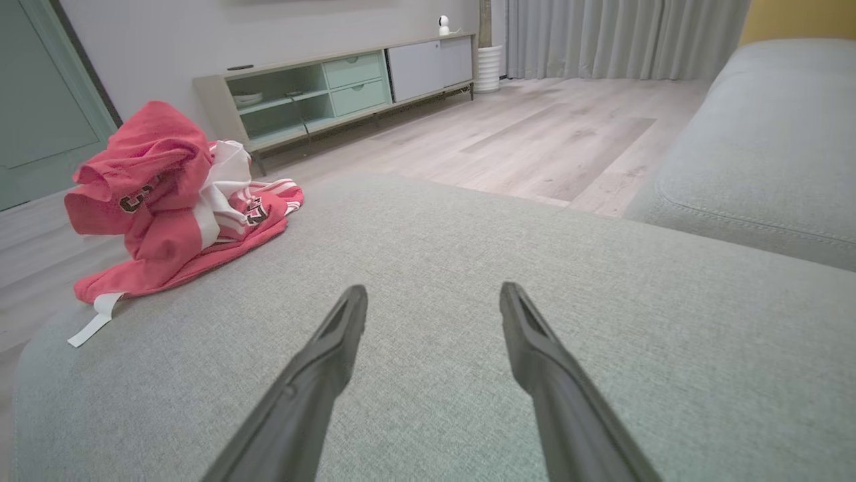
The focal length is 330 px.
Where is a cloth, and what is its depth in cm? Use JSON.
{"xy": [168, 193], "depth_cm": 29.3}
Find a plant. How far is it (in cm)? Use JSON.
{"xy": [485, 37], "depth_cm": 292.1}
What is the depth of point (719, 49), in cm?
242.0
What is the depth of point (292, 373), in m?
0.07
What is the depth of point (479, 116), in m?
2.31
